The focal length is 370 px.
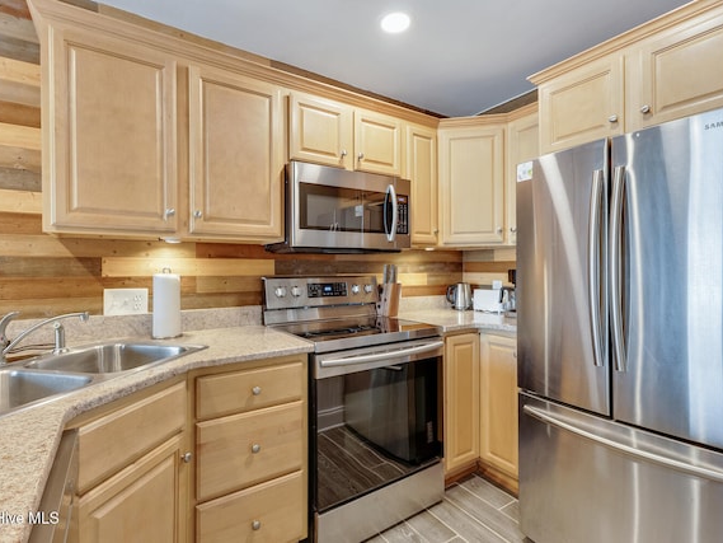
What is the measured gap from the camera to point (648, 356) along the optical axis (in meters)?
1.31

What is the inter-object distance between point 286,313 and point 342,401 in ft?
2.11

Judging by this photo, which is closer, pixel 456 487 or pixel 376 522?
pixel 376 522

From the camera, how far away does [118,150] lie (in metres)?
1.45

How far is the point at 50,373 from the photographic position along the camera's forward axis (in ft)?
3.68

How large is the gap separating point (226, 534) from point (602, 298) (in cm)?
167

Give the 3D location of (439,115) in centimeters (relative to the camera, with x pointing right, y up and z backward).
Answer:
(59, 121, -291)

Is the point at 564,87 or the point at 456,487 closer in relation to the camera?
the point at 564,87

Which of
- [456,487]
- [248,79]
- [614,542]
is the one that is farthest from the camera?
[456,487]

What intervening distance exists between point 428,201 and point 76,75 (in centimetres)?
188

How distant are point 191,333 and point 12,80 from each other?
50.6 inches

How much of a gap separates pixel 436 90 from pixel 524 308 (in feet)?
5.35

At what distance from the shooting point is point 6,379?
115 cm

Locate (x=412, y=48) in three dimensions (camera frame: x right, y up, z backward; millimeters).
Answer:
(274, 1213, -2053)

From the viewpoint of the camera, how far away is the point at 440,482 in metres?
2.01

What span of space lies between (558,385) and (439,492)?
922mm

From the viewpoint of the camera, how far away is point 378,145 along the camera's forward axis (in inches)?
86.3

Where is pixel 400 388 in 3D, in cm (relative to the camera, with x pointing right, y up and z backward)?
(19, -58, -187)

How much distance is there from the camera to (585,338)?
4.81 ft

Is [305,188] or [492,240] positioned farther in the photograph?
[492,240]

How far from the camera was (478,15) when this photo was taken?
179 cm

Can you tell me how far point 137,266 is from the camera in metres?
1.76

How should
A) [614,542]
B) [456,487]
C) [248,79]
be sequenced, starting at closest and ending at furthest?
[614,542]
[248,79]
[456,487]
